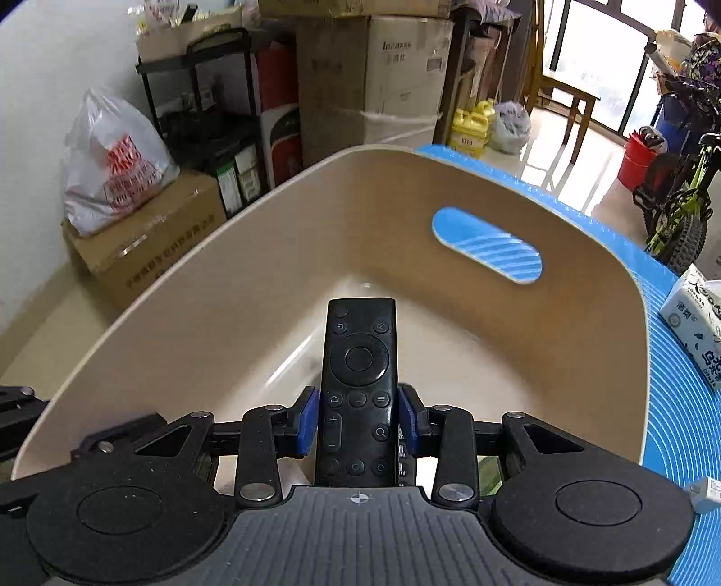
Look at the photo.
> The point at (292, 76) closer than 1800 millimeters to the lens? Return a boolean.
True
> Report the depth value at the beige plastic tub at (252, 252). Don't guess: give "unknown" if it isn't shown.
165 millimeters.
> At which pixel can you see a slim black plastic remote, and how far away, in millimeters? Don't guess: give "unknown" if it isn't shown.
(357, 392), 131 millimeters
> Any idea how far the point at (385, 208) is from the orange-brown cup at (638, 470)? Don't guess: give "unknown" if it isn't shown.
unknown
